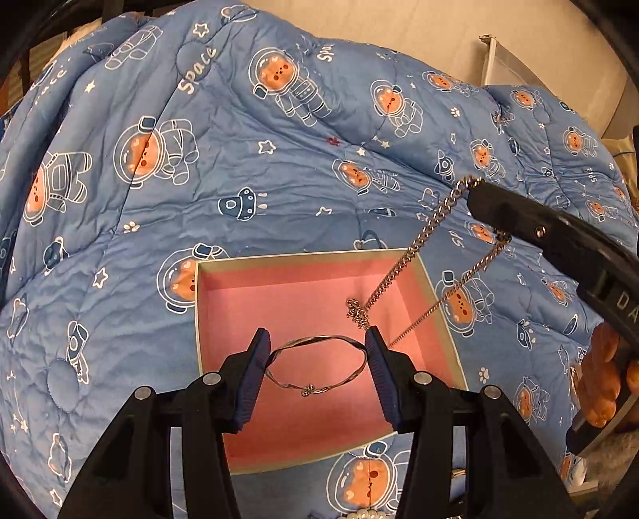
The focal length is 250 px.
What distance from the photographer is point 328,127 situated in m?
0.33

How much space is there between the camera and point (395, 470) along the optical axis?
154mm

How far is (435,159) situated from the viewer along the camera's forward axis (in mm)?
365

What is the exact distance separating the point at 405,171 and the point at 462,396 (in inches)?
15.82

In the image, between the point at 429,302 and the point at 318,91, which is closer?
the point at 429,302

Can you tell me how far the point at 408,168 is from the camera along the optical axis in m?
0.39

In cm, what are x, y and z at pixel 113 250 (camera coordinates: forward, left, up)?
(19.1, 21.7, 2.0)

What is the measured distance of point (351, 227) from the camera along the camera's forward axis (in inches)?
11.07

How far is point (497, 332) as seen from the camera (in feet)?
0.85

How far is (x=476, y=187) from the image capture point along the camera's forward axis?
0.306 feet

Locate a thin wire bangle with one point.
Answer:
(315, 365)

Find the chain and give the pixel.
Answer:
[423,235]

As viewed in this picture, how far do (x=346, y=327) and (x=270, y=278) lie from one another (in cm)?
8.2

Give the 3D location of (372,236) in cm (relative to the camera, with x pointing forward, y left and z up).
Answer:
(27.1, -6.1, 3.7)

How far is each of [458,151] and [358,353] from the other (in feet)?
1.39

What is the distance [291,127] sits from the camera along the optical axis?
30.5 cm

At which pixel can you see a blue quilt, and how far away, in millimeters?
(278, 168), 301 millimeters

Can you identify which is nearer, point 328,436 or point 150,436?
point 150,436

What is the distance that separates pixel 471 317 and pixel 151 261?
14.50 inches

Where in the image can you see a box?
[207, 319]
